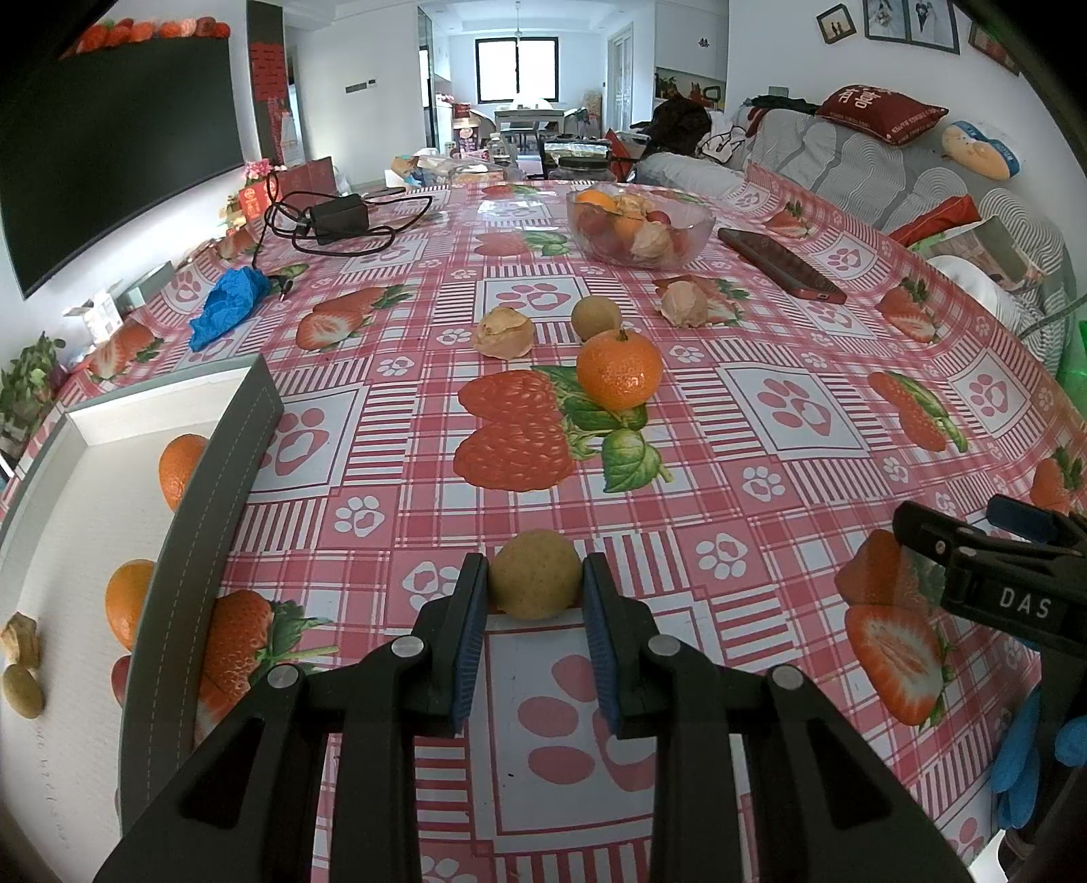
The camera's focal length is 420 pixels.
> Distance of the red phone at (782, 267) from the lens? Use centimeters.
approximately 30.7 centimeters
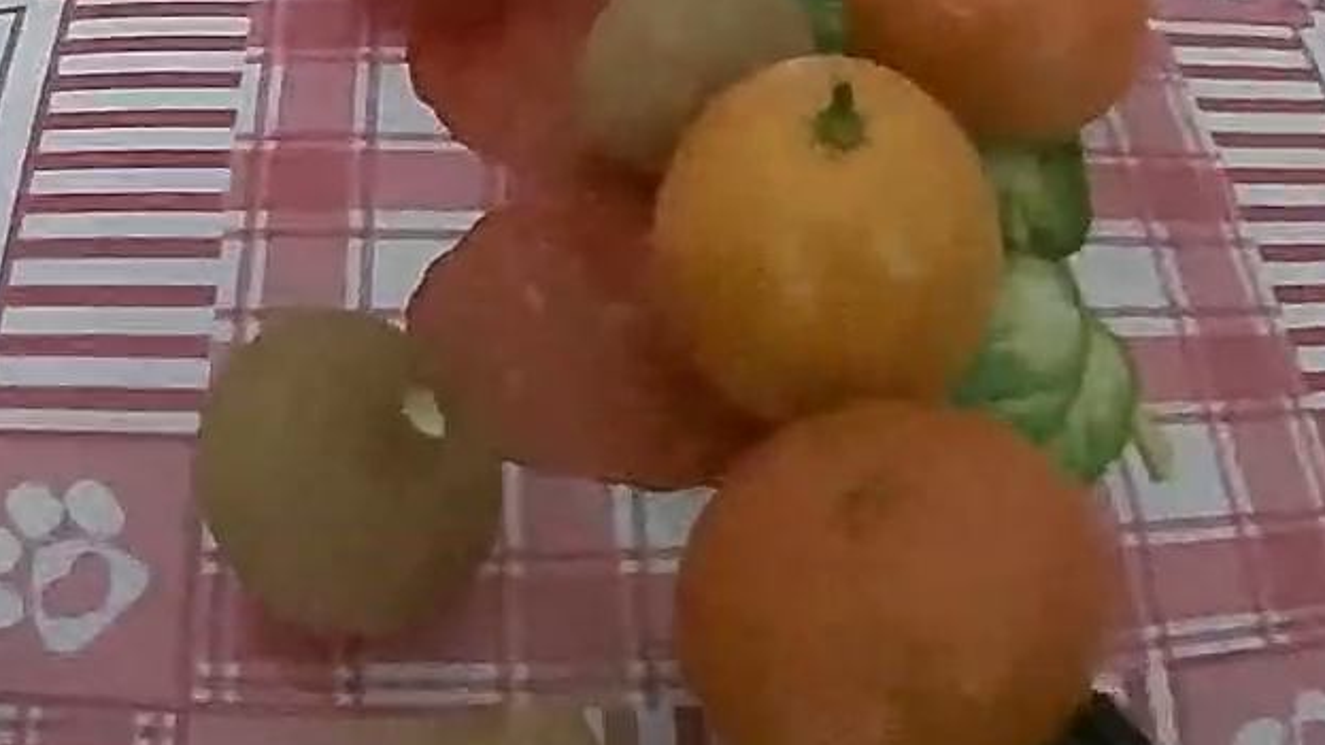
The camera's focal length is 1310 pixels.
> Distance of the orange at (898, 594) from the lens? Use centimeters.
approximately 9.2 centimeters
